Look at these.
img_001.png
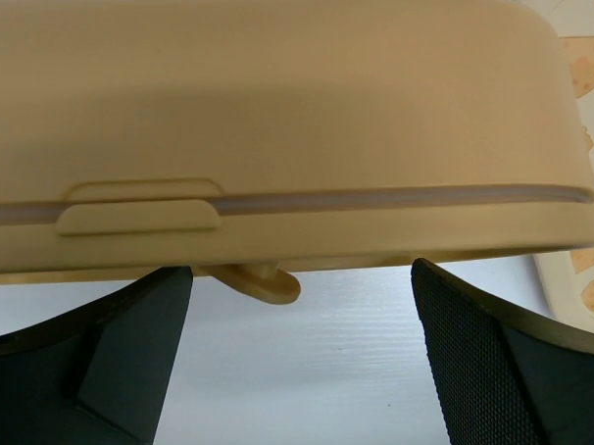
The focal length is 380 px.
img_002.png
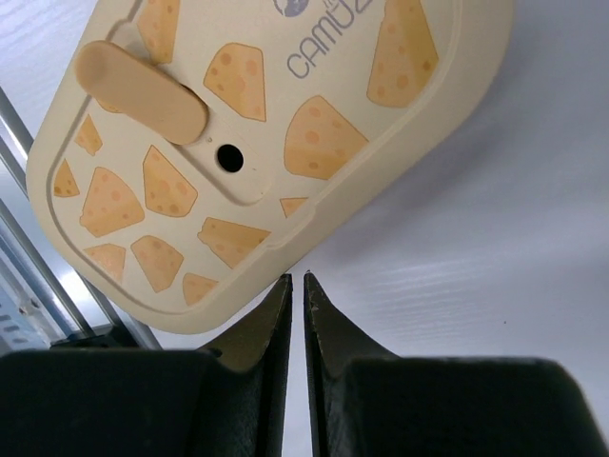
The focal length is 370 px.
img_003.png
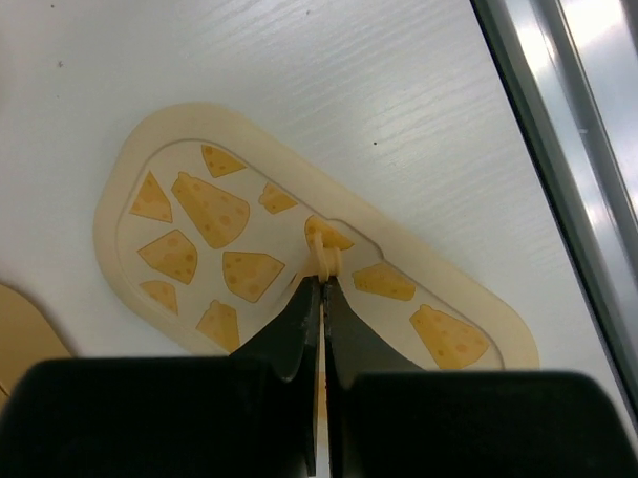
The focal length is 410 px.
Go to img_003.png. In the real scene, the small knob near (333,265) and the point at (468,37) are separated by 10.7 centimetres, point to point.
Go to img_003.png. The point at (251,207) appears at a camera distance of 16.9 centimetres.
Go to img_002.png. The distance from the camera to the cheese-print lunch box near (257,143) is 13.3 centimetres.
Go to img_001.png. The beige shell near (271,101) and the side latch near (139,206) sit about 3.9 centimetres from each other.
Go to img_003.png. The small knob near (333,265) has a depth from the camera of 17.4 centimetres.
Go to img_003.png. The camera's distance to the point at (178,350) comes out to 19.5 centimetres.
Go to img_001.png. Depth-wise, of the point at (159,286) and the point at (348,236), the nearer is the point at (348,236).
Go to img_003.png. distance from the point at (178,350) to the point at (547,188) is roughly 18.4 centimetres
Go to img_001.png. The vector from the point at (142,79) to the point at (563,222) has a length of 10.9 centimetres.
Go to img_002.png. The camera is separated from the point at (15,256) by 24.1 centimetres.
